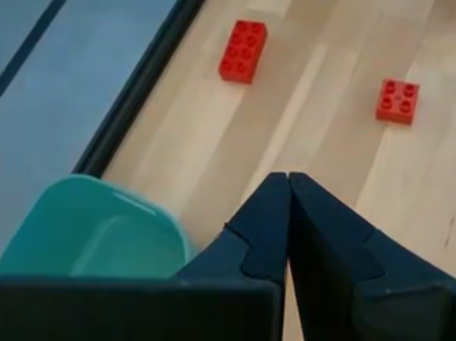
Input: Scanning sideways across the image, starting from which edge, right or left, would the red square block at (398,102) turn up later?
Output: left
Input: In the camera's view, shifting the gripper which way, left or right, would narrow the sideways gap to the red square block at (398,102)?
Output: right
